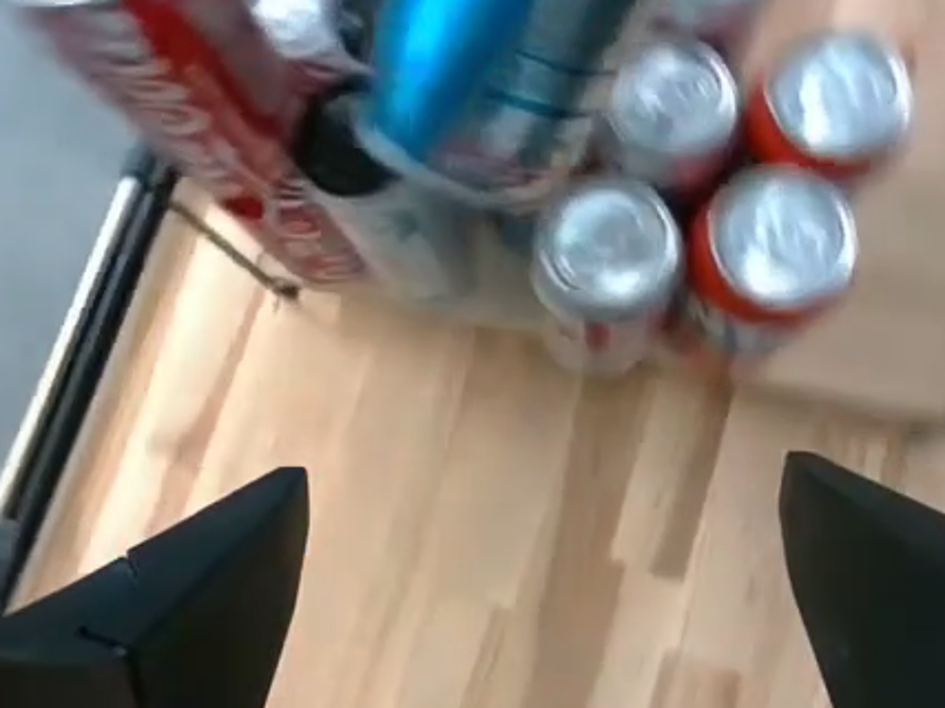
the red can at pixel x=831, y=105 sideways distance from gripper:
right: 0.141 meters
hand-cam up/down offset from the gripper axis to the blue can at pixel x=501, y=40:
up: 0.072 meters
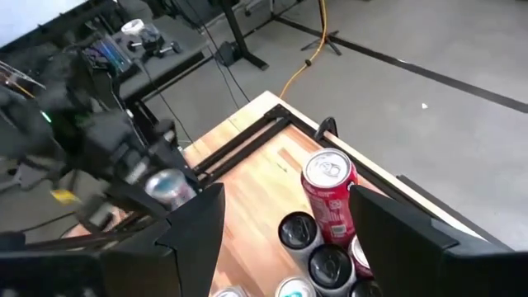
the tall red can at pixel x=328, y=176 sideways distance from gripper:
right: 0.054 meters
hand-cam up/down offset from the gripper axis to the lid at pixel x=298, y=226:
down: 0.171 meters
